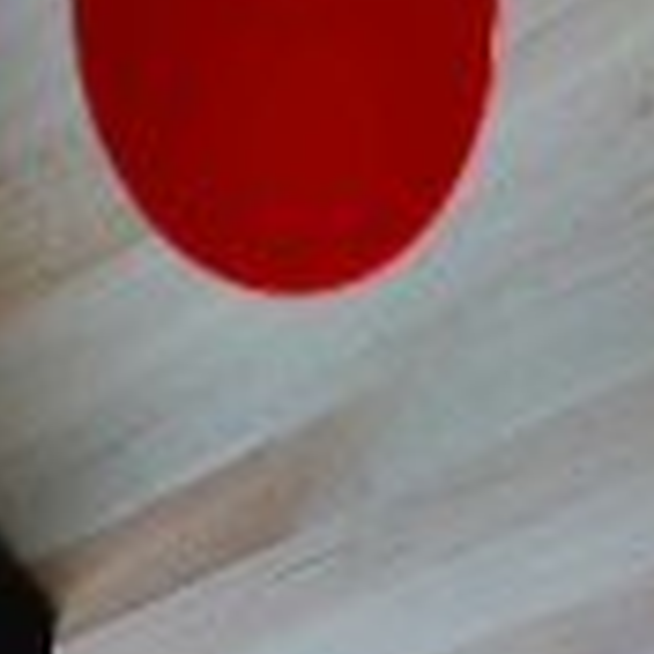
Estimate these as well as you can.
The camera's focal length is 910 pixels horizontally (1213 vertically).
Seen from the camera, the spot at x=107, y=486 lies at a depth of 33.4 cm.
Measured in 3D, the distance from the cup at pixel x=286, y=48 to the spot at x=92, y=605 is 22.0 cm.
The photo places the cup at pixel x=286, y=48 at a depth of 20.6 cm.
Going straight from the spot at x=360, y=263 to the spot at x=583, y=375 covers 15.4 cm.
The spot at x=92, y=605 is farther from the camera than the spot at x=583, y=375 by 5.5 cm.
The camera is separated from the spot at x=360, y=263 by 17.9 cm.
